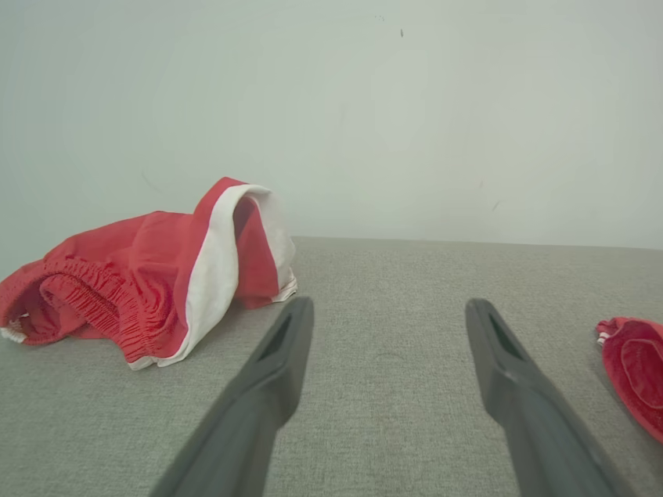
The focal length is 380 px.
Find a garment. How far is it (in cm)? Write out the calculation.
Position in the image: (136, 284)
Edge pixels: (15, 340), (287, 236)
Span in the image = sqrt((287 - 15)**2 + (340 - 236)**2) = 291 px
Actual span ~ 22.0 cm
Distance = focal length * actual span / span in the image = 380 * 22.0 / 291 = 28.7 cm
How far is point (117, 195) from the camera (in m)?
0.640
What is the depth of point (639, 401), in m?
0.242
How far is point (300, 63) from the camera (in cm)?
55.8
